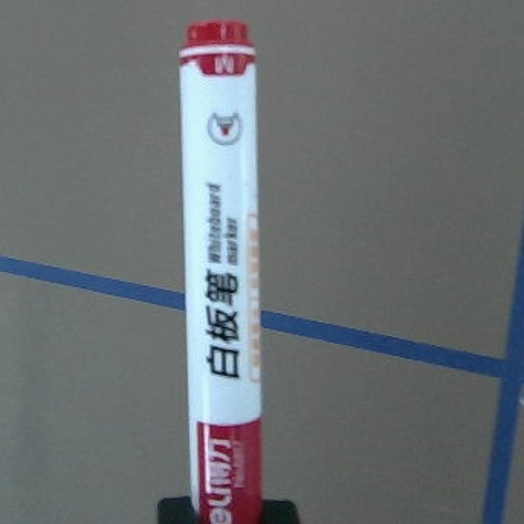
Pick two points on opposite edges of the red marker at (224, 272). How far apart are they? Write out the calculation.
Physical size: about 1.4 cm
Edges: (185, 273), (258, 272)
Size in the image = sqrt((258 - 185)^2 + (273 - 272)^2) = 73 px
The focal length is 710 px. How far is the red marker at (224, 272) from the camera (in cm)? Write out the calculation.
Distance from the camera = focal length * physical size / size in the image = 710 * 1.4 / 73 = 13.6 cm
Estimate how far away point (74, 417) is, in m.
0.441
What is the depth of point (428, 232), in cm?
36.2
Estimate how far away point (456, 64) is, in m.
0.351
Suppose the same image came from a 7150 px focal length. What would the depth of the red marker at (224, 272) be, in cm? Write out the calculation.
Distance from the camera = focal length * physical size / size in the image = 7150 * 1.4 / 73 = 137.1 cm
